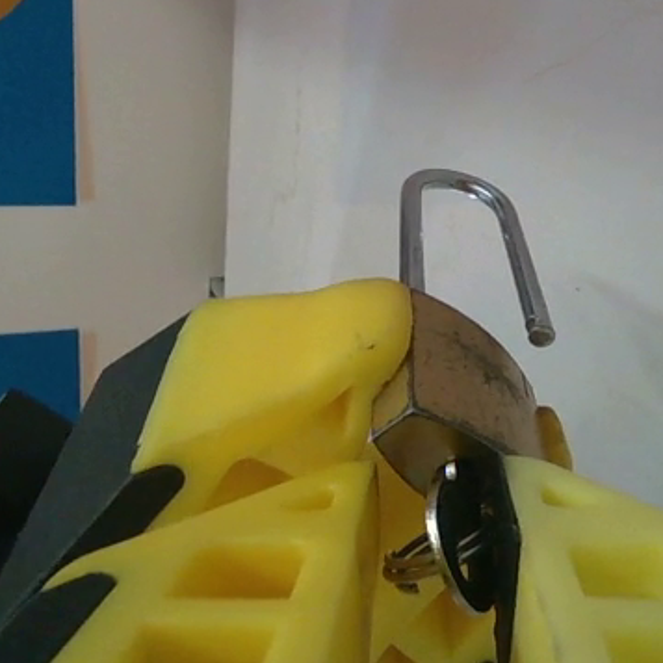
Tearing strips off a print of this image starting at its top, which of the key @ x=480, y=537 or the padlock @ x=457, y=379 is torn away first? The padlock.
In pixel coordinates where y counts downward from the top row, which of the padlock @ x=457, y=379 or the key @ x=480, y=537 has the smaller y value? The padlock.
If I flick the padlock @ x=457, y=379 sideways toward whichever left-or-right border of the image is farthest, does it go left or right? Left.
